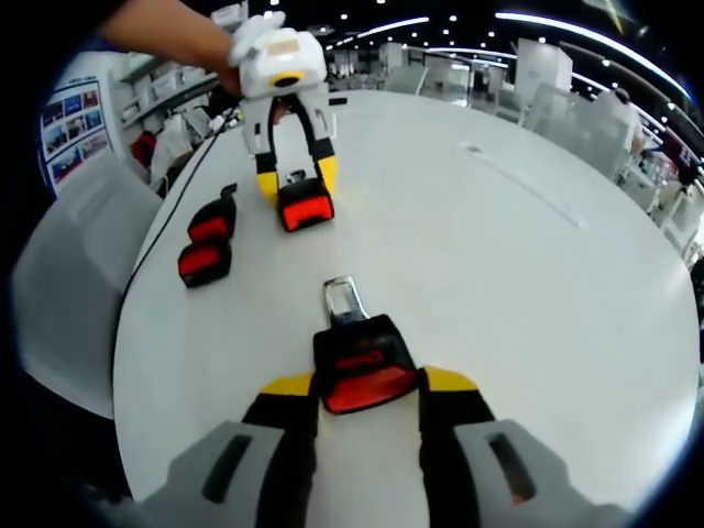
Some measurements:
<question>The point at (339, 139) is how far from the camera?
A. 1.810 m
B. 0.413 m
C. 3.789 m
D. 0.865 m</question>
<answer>B.</answer>
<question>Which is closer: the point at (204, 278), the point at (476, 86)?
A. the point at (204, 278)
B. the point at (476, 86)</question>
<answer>A.</answer>
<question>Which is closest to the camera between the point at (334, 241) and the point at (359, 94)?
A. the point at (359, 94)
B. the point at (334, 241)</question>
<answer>B.</answer>
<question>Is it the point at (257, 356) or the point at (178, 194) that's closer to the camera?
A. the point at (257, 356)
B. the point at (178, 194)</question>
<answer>A.</answer>
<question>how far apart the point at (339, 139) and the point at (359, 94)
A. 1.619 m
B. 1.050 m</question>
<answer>B.</answer>
